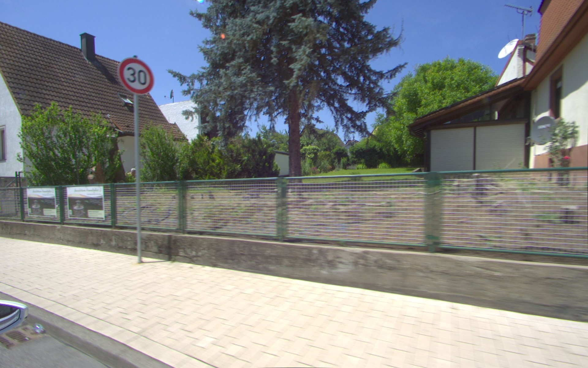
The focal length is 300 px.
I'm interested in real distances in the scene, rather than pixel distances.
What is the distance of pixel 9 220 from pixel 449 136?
55.2ft

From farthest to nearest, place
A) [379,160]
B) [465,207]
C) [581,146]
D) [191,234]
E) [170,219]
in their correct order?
[379,160] → [581,146] → [170,219] → [191,234] → [465,207]

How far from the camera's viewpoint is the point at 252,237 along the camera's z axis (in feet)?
15.7

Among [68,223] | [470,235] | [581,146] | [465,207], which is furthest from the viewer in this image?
[581,146]

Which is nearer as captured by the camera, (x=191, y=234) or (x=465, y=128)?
(x=191, y=234)

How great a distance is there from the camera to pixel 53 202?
24.2 ft

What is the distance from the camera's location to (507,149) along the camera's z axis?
1336cm

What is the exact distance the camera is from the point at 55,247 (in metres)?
6.78

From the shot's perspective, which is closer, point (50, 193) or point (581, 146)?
point (50, 193)

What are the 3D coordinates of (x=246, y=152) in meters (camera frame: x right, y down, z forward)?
(-2.67, -1.97, 16.84)

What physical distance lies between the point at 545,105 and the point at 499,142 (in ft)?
8.55

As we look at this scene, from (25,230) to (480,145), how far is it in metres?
17.0

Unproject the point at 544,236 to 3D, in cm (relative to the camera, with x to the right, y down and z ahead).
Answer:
(283, 51, 340)

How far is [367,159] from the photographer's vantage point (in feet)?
115

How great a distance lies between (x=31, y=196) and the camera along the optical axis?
7854 mm

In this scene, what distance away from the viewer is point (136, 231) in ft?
19.4

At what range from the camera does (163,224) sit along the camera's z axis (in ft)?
19.0

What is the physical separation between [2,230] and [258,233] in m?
8.58

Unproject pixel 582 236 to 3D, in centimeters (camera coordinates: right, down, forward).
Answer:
(312, 49, 326)

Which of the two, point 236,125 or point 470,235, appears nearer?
point 470,235

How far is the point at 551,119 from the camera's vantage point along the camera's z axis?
880 cm

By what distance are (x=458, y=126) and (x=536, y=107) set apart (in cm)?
286

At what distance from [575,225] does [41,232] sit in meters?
10.5
